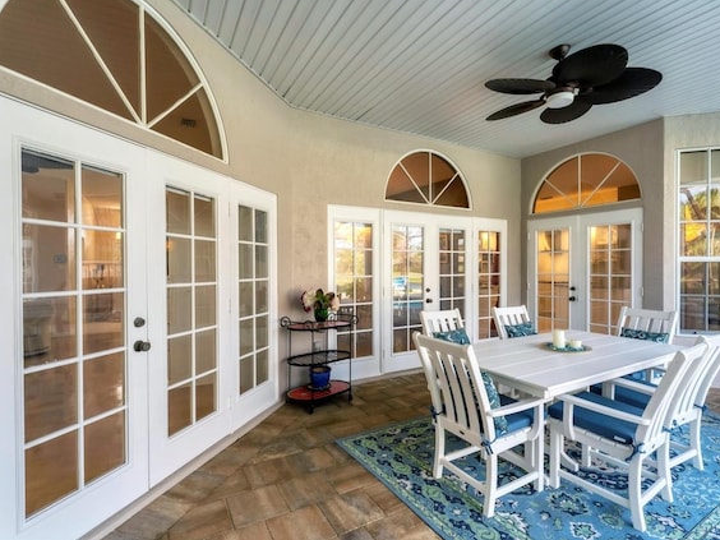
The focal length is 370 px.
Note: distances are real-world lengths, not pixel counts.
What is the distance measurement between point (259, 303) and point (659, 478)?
320cm

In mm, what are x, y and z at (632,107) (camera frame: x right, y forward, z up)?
(2993, 3956, 1780)

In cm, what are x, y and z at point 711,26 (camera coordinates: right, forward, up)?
(254, 259, 176)

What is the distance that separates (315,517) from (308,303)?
82.4 inches

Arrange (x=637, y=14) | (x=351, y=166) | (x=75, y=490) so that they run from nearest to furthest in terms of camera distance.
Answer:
1. (x=75, y=490)
2. (x=637, y=14)
3. (x=351, y=166)

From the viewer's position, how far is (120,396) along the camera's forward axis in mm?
2149

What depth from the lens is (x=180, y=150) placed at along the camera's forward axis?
2545mm

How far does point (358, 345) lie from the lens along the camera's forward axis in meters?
4.54

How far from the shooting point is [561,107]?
2.82 m

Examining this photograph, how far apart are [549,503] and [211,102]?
11.8 feet

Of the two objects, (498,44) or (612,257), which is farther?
(612,257)

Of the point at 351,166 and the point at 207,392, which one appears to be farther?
the point at 351,166

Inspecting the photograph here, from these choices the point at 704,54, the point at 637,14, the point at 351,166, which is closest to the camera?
the point at 637,14

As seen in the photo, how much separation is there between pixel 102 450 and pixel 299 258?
2.41 m

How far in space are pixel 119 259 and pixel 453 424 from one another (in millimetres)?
2234

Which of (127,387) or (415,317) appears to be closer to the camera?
(127,387)

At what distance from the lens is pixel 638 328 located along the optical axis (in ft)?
11.4

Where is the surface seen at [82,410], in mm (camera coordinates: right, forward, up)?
(-1448, 1948, -733)

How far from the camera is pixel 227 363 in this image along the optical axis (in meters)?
2.99

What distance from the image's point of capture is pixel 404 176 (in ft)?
16.1

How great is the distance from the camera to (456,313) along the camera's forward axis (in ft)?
11.4

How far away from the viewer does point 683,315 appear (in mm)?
4297

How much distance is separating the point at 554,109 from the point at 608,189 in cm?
265
